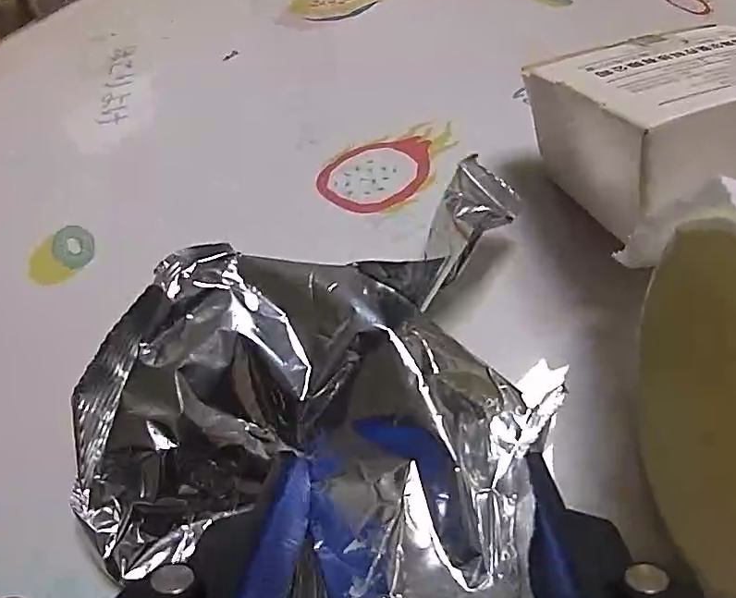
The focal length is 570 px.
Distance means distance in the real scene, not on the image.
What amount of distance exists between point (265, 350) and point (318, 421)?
1.8 centimetres

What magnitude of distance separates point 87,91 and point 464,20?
0.628 feet

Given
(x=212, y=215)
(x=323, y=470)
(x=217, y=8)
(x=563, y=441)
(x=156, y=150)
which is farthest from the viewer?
(x=217, y=8)

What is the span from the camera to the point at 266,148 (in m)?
0.204

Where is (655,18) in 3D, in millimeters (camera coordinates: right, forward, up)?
(168, 284, 173)

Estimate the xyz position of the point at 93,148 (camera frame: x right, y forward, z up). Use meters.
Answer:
(-0.114, 0.213, 0.064)

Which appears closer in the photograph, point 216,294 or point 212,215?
point 216,294

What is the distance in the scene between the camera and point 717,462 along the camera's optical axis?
0.302 ft

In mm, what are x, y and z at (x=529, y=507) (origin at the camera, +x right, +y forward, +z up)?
(31, 101, -40)

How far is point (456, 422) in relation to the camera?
0.355 ft

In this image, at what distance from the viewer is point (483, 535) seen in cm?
9.8

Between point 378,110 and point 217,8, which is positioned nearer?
point 378,110

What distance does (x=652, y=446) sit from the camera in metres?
0.116

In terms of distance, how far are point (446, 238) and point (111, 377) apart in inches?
3.70

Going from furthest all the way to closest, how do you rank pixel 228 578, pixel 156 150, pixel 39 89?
pixel 39 89 → pixel 156 150 → pixel 228 578

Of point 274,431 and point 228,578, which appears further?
point 274,431

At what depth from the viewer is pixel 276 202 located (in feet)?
0.606

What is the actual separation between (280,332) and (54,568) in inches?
3.30

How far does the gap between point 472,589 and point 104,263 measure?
147 millimetres

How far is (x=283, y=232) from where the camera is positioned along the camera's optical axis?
0.176 m

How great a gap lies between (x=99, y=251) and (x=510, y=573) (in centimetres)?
15.7

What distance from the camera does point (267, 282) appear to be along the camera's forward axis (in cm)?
12.5

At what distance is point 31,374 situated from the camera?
14.8cm
